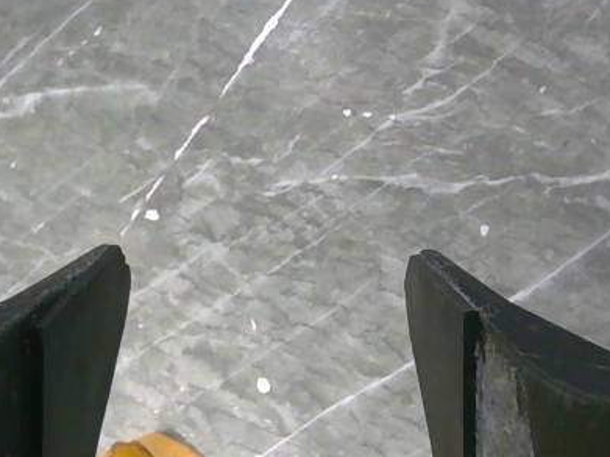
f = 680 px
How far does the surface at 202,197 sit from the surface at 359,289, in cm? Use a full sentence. From the surface at 359,289 to the surface at 202,197 it is 10.1cm.
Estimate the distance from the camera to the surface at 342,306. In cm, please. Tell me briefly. The depth at the surface at 342,306 is 33.7cm.
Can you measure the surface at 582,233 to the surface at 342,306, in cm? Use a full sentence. distance from the surface at 582,233 to the surface at 342,306 is roughly 11.7cm
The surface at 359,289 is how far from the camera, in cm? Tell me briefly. The depth of the surface at 359,289 is 33.6cm.
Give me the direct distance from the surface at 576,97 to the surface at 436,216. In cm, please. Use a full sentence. Measured point to point, the surface at 576,97 and the surface at 436,216 are 8.8cm apart.
